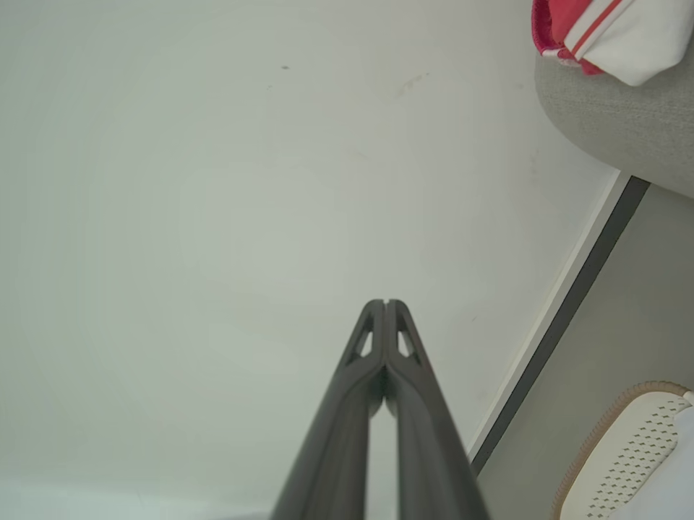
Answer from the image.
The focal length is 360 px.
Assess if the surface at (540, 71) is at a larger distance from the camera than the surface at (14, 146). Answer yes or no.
No
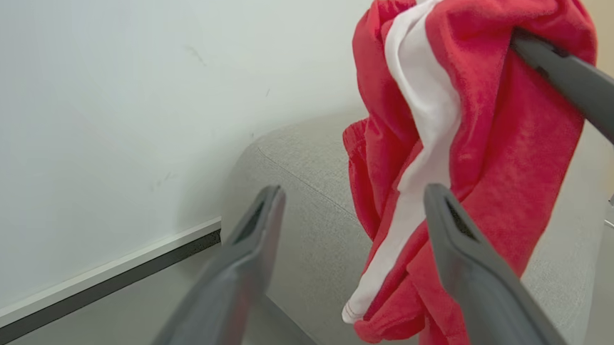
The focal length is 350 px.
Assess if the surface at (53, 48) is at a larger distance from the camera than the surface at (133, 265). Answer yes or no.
No
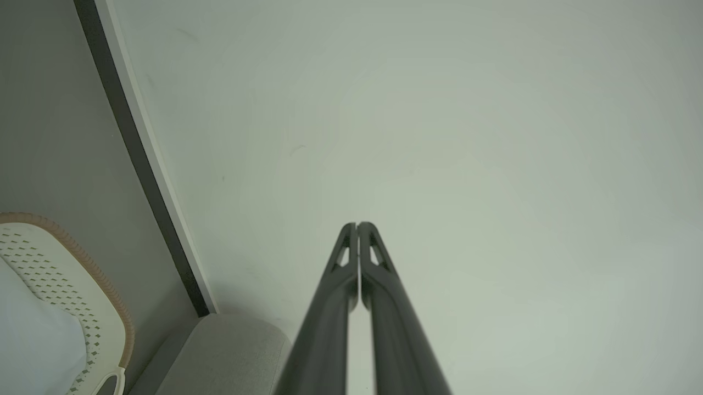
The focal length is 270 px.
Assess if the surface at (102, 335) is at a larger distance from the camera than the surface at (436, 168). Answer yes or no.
No
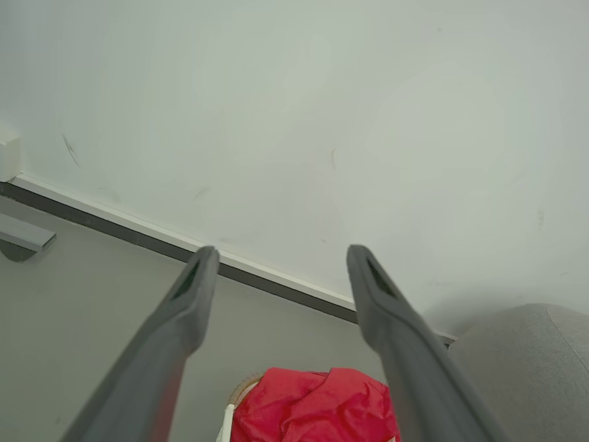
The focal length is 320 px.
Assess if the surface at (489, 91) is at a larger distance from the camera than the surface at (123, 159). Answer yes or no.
No
